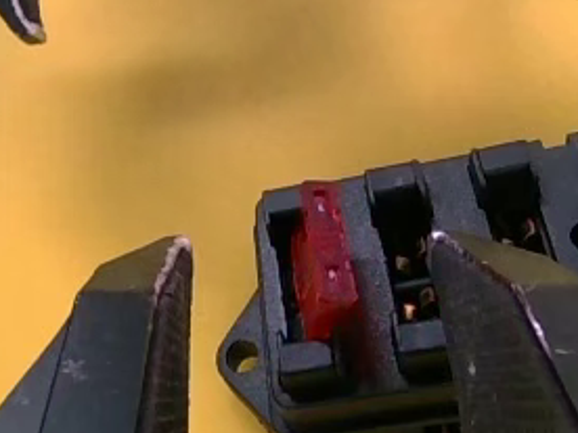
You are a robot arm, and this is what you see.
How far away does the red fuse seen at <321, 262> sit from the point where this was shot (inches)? 4.3 inches.
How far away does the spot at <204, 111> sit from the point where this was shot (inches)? 6.8 inches.
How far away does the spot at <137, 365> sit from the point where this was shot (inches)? 2.7 inches.
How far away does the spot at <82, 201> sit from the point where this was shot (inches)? 6.5 inches.
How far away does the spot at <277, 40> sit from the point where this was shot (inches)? 7.1 inches.
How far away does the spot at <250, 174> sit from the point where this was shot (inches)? 6.3 inches.
